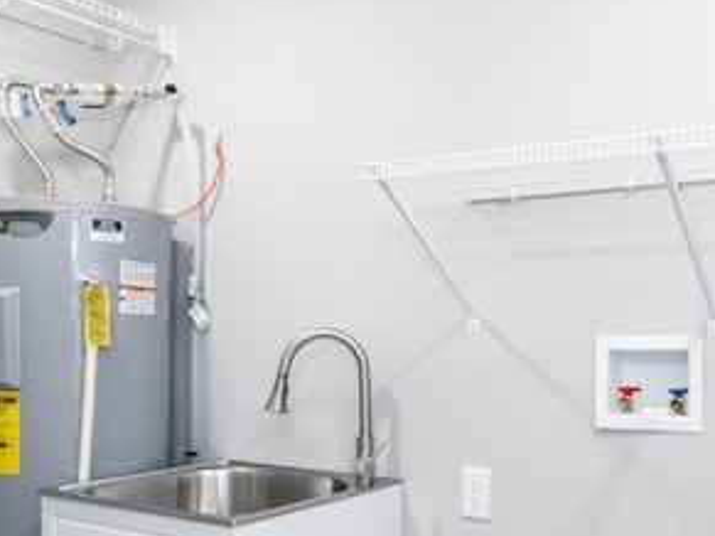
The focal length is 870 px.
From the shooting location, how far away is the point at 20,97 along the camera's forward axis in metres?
2.43

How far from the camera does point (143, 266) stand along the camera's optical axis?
237 centimetres

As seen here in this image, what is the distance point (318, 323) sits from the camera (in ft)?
7.71

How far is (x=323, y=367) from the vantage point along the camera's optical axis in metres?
2.33

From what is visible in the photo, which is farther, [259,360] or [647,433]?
[259,360]

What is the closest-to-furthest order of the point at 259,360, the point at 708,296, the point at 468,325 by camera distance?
the point at 708,296 < the point at 468,325 < the point at 259,360

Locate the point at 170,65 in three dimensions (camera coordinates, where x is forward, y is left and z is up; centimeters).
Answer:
(271, 56, 61)

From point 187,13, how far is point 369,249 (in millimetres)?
985

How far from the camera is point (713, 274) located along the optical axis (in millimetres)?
1758

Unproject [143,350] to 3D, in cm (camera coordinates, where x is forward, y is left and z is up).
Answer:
(236, 57, -22)

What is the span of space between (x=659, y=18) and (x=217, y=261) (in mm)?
1372

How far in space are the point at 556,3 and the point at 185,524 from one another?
4.63 ft

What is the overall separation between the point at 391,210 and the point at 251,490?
0.86 m

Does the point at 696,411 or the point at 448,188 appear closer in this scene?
the point at 696,411

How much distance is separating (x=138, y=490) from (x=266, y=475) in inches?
13.1

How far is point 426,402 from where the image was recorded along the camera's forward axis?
7.03ft

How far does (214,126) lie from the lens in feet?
8.50

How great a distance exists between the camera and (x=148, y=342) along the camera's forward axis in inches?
93.4

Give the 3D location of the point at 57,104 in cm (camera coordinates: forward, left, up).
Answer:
(256, 85, 46)

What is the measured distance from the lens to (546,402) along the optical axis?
1.96m

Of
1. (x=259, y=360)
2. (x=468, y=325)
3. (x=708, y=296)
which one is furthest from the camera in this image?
(x=259, y=360)

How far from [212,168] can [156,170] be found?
0.75ft
